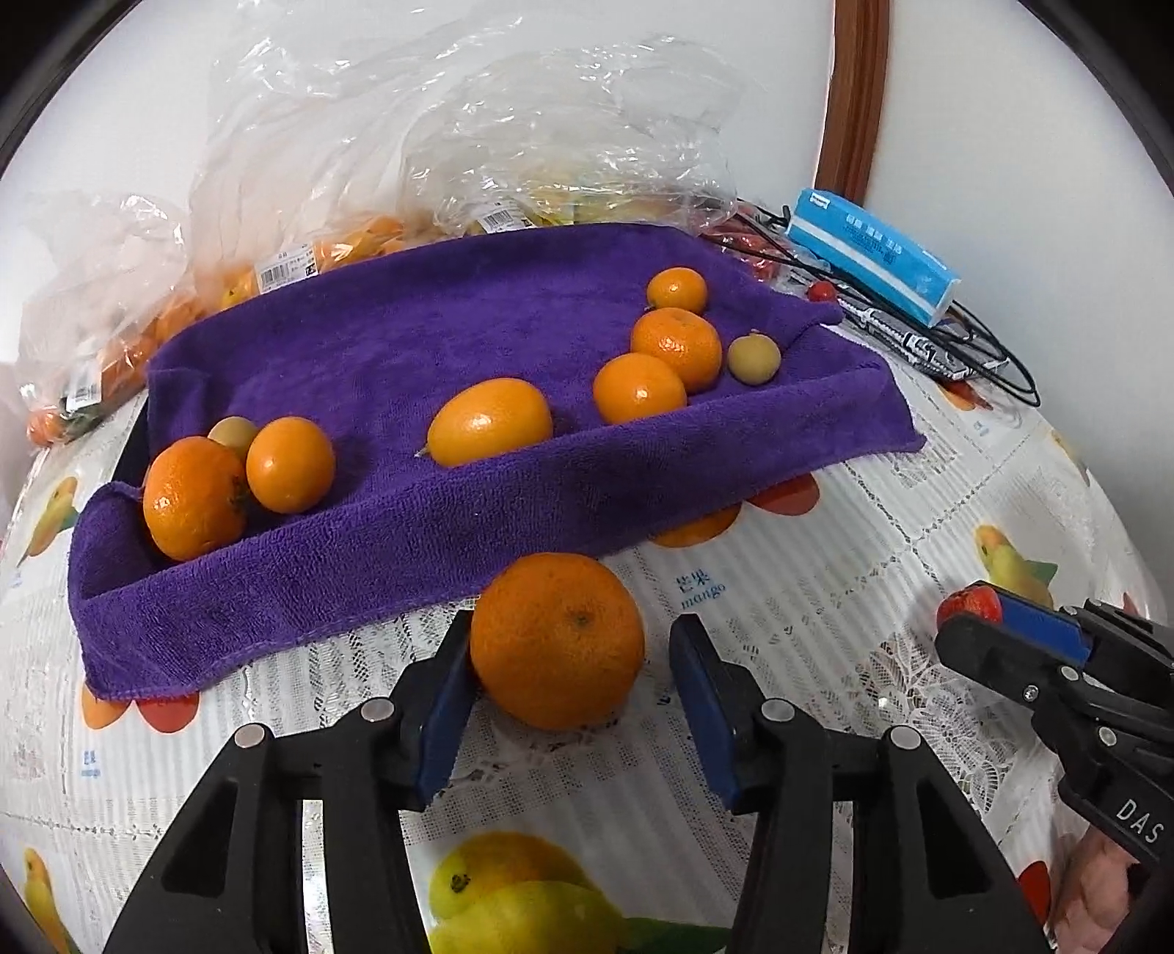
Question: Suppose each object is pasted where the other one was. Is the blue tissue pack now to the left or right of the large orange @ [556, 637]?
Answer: left

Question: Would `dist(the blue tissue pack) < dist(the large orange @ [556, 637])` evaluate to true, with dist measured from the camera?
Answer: no

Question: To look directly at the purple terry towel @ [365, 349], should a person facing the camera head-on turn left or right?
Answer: right

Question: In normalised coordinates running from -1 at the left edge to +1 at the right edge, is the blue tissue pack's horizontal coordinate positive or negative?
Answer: positive

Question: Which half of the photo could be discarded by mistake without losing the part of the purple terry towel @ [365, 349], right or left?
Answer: right

